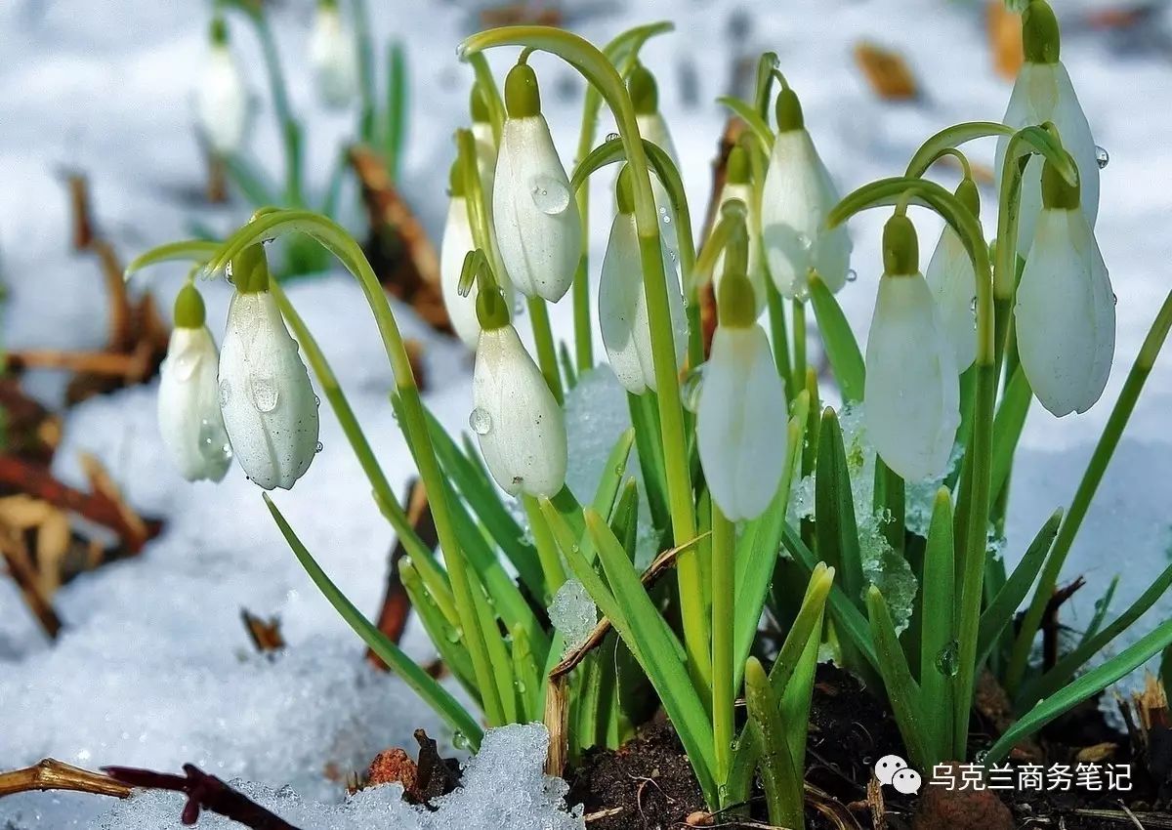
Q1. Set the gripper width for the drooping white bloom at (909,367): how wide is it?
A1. 0.8cm.

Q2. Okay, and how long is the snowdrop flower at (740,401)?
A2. 2.4cm.

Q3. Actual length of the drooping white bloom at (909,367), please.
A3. 2.4cm.

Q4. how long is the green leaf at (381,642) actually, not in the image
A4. 3.6cm.

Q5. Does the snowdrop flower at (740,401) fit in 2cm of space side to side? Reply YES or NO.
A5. YES.

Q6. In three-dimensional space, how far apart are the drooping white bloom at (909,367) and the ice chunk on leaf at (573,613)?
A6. 5.5cm.

